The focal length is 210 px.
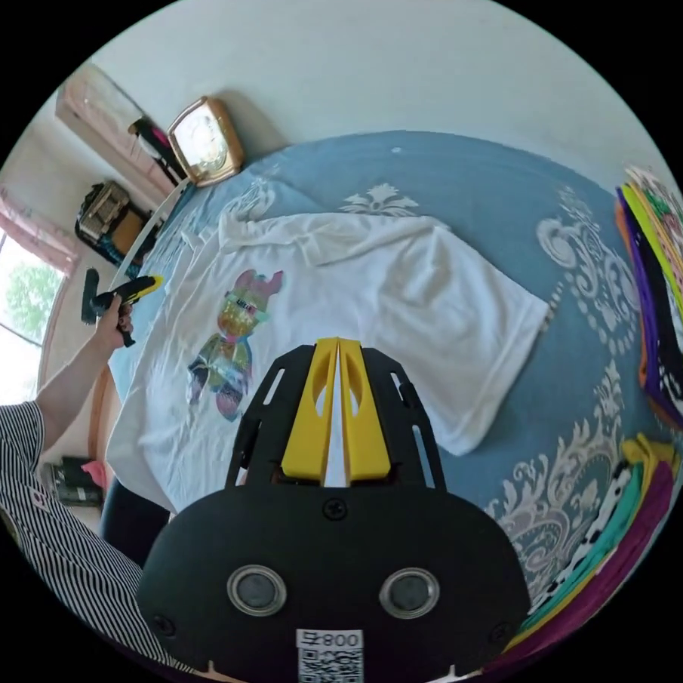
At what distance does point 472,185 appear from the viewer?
32.7cm

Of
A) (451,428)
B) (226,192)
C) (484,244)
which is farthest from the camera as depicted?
(226,192)

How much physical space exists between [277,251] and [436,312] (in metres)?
0.342

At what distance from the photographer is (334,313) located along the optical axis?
32.8 centimetres

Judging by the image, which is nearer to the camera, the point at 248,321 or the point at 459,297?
the point at 459,297

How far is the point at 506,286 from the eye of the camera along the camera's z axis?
255 millimetres

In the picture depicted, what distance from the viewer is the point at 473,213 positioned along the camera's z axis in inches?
12.14

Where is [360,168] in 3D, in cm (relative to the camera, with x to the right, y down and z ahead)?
(5.1, -44.6, 44.1)

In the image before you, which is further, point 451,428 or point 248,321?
point 248,321

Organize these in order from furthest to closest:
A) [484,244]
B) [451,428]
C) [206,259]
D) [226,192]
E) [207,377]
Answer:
[226,192], [206,259], [207,377], [484,244], [451,428]

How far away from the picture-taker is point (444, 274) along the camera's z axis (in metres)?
0.292

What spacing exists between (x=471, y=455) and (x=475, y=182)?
20.16 inches

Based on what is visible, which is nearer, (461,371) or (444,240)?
(461,371)

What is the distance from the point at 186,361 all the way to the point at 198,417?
0.467ft

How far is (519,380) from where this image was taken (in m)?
0.214

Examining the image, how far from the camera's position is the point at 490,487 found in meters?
0.183

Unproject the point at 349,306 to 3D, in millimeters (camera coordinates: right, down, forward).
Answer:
(12, -55, 325)

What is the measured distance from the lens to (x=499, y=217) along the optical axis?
0.289 meters

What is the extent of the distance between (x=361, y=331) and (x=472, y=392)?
17.1 cm

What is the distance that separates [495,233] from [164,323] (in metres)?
0.828

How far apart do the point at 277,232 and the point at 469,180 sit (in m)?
0.451

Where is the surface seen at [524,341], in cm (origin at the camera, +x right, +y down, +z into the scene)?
(25.0, -0.2, 22.5)

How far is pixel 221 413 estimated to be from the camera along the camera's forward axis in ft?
1.100
